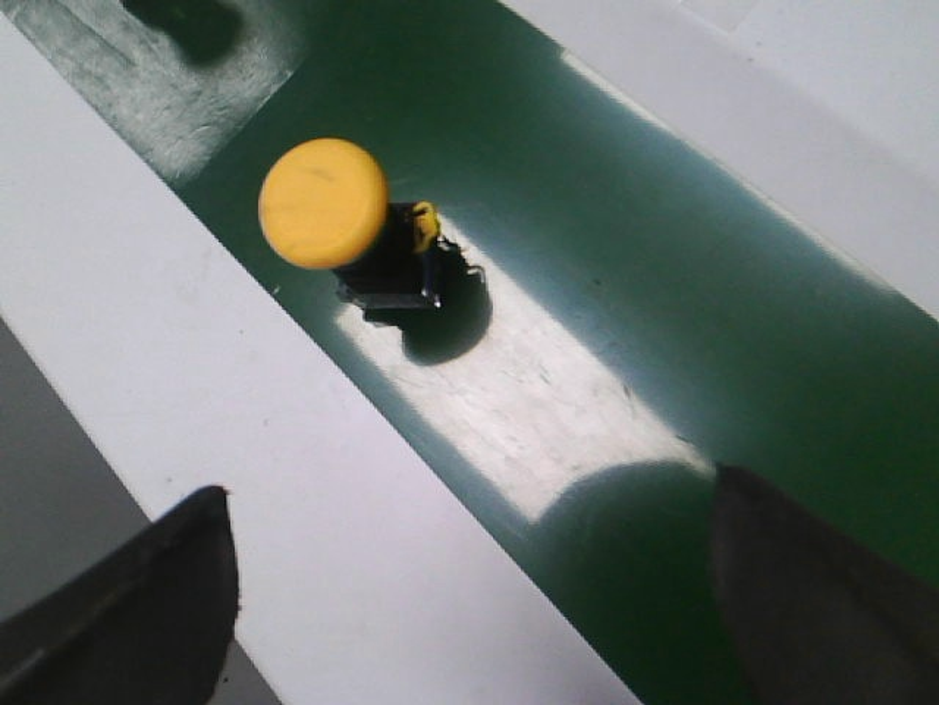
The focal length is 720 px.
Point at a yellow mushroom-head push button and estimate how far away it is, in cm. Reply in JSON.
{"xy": [327, 216], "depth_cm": 19.9}
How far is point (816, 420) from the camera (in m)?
0.225
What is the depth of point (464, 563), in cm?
31.1
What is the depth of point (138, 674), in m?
0.084
